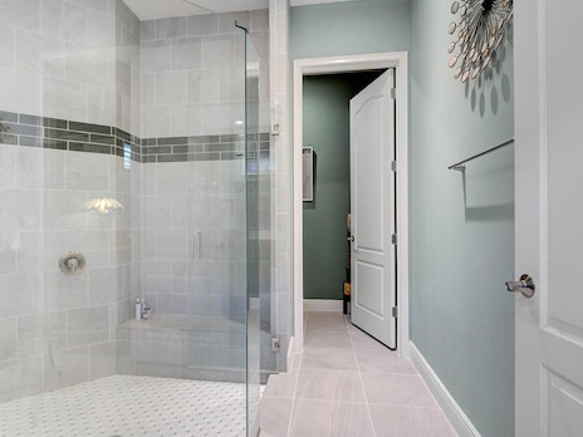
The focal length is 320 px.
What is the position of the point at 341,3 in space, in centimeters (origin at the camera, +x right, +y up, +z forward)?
(37, 166, 254)

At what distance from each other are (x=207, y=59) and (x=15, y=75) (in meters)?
1.05

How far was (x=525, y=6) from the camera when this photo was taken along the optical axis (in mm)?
948

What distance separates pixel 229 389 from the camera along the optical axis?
5.81 feet

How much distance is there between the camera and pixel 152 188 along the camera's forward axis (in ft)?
6.64

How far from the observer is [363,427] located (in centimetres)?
170

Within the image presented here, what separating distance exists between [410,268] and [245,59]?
1.89 m

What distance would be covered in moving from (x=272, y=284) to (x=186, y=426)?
99 cm

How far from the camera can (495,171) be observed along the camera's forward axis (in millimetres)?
1323

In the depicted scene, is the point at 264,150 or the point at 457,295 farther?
the point at 264,150

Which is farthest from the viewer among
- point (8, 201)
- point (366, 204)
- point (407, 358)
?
point (366, 204)

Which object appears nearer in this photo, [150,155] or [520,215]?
[520,215]

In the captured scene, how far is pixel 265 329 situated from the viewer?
231 centimetres

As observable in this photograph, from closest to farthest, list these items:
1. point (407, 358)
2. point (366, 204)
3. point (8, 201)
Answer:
point (8, 201)
point (407, 358)
point (366, 204)

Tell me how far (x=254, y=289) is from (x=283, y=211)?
568mm

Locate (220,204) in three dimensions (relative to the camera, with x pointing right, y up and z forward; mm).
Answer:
(-451, 89, 2011)

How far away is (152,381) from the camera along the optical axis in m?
1.79

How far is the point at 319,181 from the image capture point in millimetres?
3923

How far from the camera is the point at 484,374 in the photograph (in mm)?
1418

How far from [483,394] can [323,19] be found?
104 inches

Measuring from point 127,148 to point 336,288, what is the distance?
276cm

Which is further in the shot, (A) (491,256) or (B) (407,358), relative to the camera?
(B) (407,358)

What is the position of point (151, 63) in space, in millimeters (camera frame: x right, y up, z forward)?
(-889, 977, 2001)
